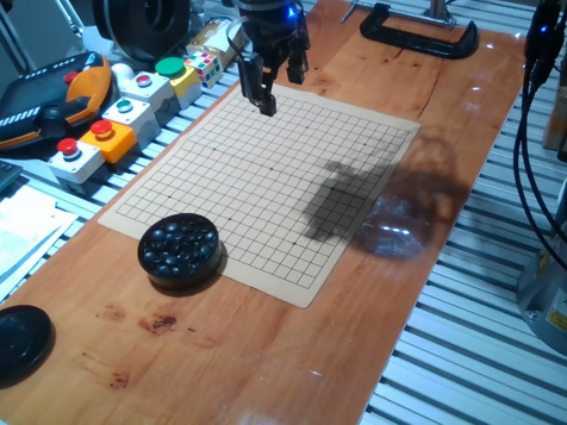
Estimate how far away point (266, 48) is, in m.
0.746
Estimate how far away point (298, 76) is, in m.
0.862
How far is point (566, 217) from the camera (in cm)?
70.7
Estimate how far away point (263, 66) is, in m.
0.776
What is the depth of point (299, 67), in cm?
84.6
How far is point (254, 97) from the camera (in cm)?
76.5
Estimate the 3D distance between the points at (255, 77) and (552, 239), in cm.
45.3
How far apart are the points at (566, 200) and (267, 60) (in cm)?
44.6
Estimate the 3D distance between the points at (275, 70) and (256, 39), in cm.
5.3
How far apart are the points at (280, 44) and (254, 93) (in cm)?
8.1
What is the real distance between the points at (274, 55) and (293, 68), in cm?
9.1
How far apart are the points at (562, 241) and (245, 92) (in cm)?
47.1
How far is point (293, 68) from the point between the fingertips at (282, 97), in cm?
4.9
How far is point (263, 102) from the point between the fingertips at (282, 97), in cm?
6.3
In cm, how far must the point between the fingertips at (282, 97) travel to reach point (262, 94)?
7.1
